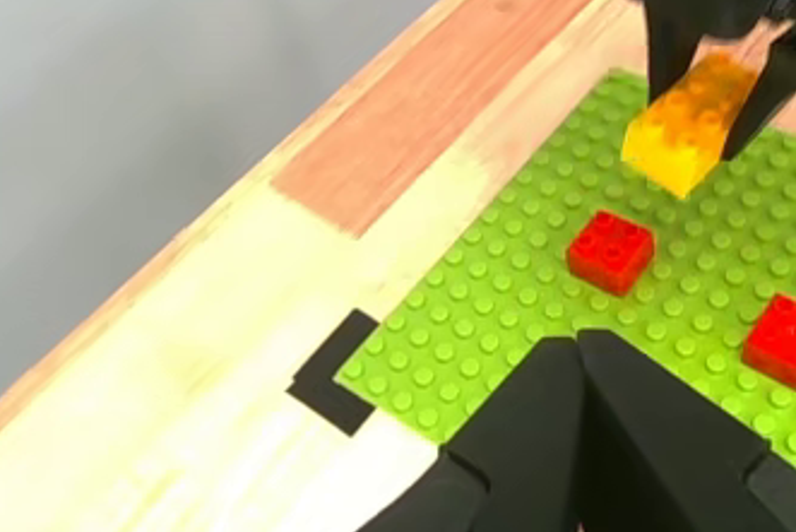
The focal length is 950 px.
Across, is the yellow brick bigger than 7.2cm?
nope
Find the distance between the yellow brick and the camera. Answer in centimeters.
approx. 37.6cm
